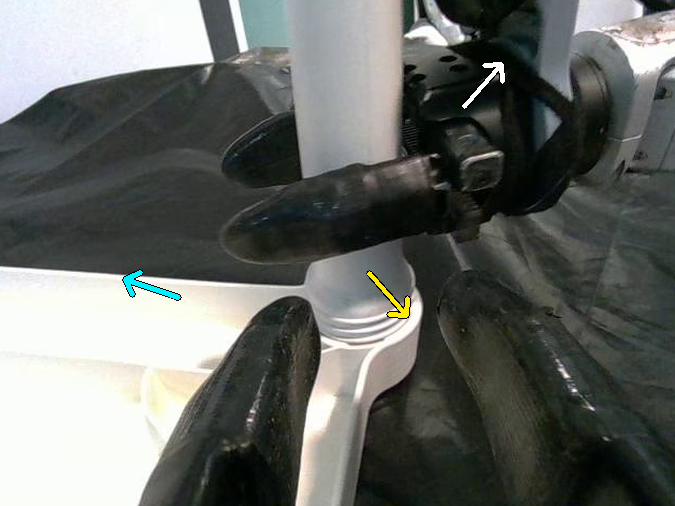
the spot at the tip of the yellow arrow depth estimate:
7.2 inches
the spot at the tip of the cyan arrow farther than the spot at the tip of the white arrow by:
3.2 inches
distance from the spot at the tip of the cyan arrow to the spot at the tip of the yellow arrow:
5.5 inches
